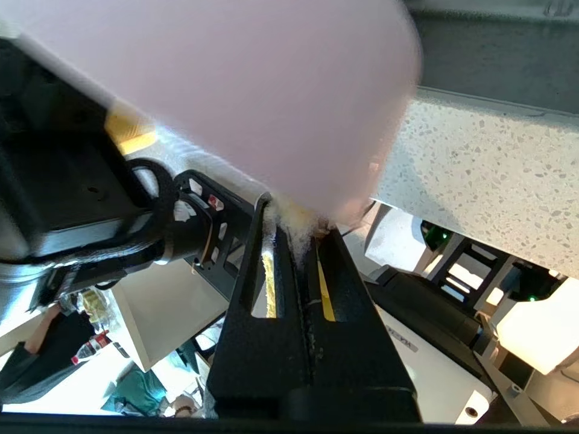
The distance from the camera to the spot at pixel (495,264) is 908 millimeters.
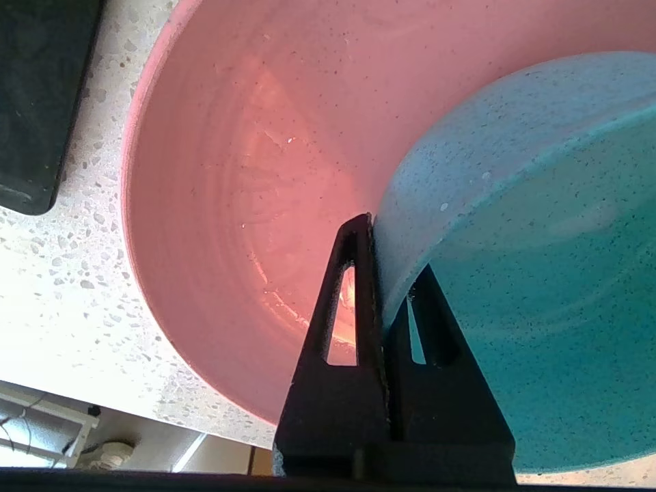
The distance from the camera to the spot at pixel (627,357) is 170 millimeters.
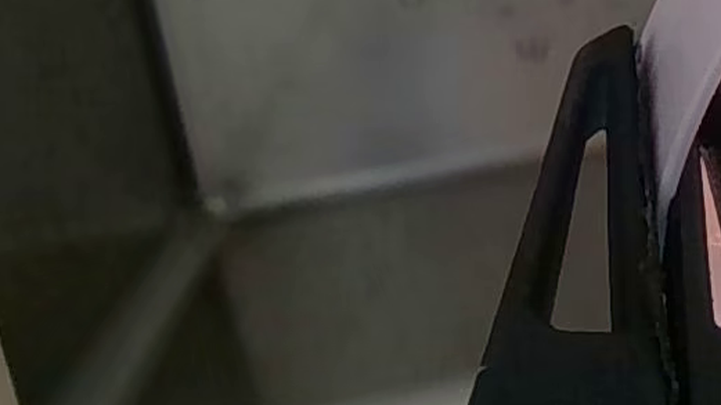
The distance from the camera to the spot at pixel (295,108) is 471 millimeters.
